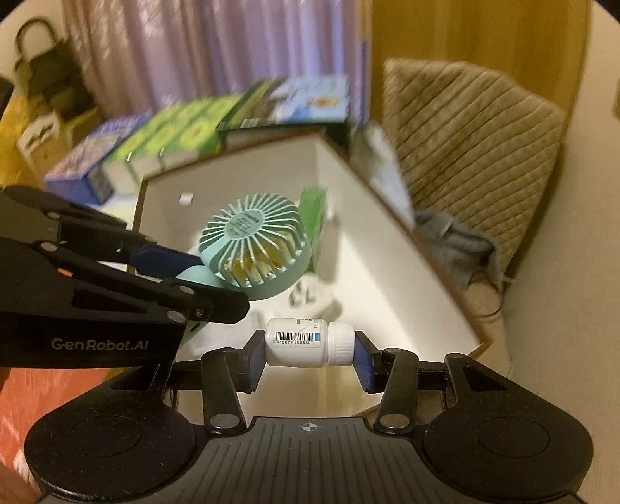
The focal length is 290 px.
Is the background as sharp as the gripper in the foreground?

No, the background is blurrier.

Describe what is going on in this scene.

Black gripper jaws hold a small white container over an open white box, while another black gripper on the left is next to a mint-coloured fan. Behind the box are several colourful cartons and a curtain, with a quilted beige chair to the right.

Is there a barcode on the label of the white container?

Yes, there is.

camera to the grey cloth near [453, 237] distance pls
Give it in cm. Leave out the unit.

60.6

